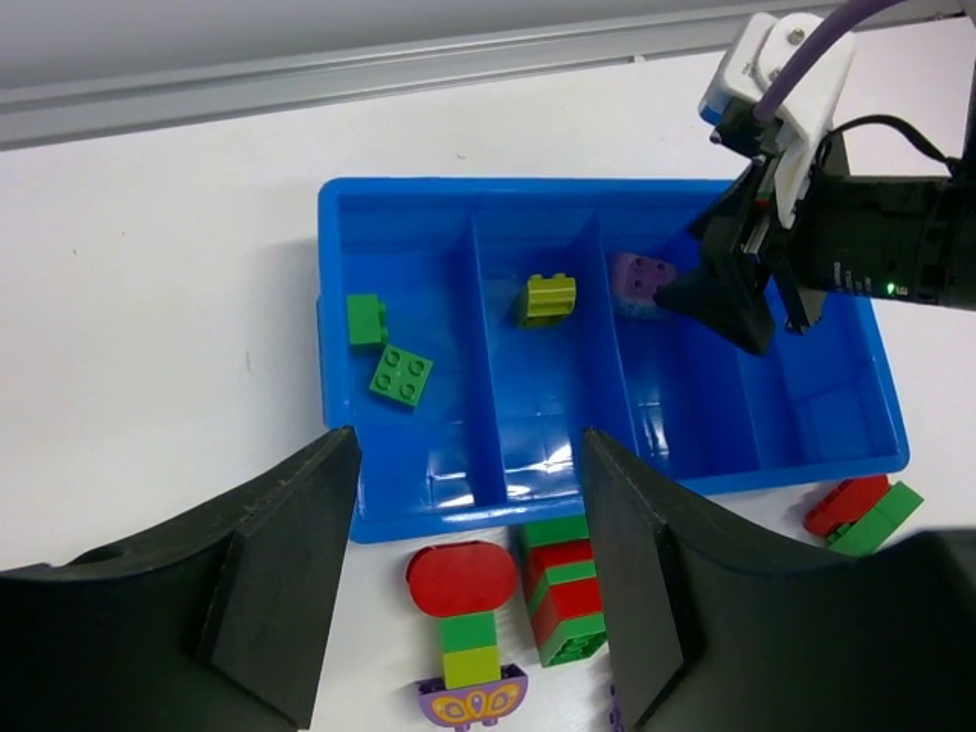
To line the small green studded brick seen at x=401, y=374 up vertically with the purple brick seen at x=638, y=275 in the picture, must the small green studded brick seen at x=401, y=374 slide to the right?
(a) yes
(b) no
a
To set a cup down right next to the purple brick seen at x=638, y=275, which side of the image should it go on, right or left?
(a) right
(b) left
a
